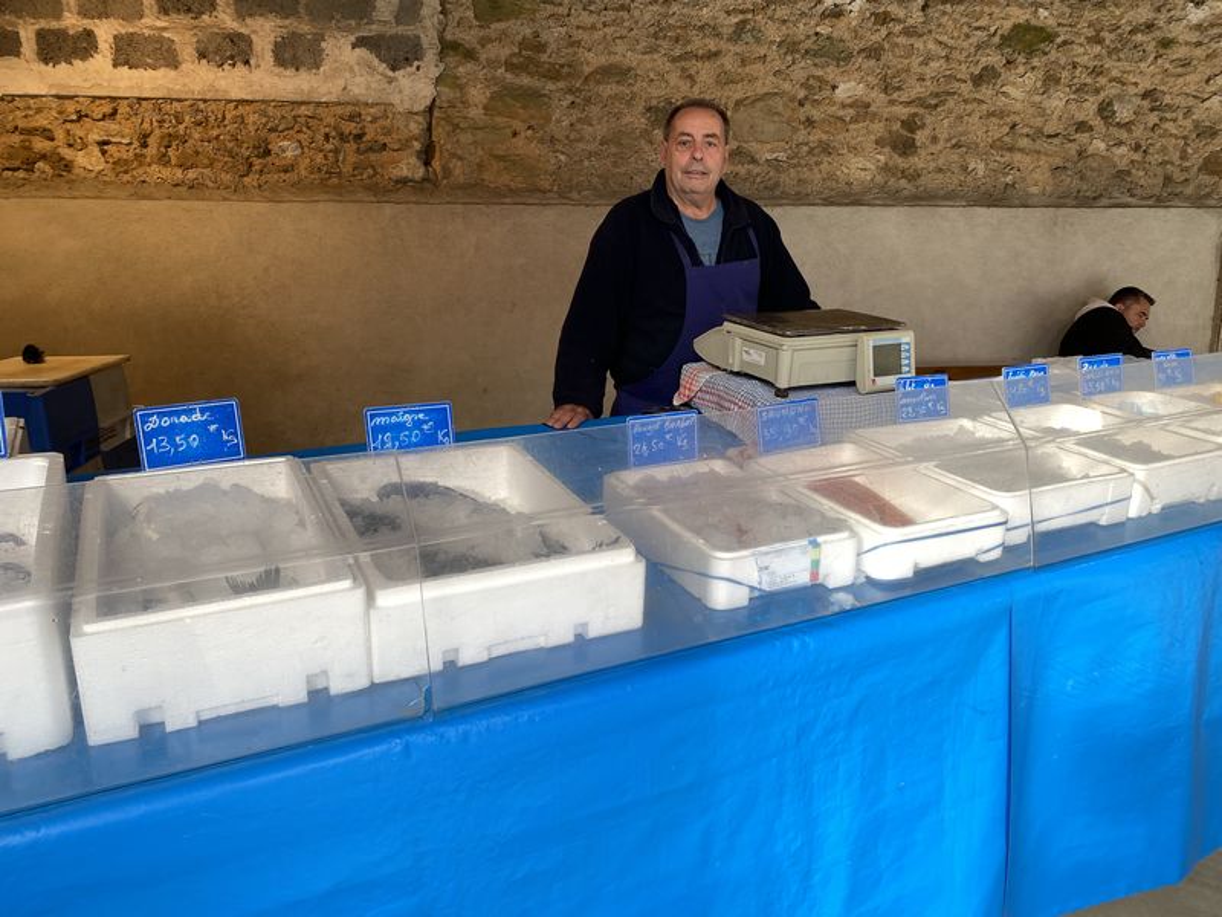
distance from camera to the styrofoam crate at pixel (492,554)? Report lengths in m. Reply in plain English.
Roughly 1.53m from the viewpoint.
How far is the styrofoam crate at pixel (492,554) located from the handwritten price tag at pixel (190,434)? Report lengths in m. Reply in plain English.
Just about 0.55m.
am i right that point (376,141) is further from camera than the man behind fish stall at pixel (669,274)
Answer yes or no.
yes
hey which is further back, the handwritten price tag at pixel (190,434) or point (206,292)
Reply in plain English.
Point (206,292) lies farther out.
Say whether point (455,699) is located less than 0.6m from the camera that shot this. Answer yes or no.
no
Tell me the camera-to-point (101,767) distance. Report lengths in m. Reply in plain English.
Its depth is about 1.31m.
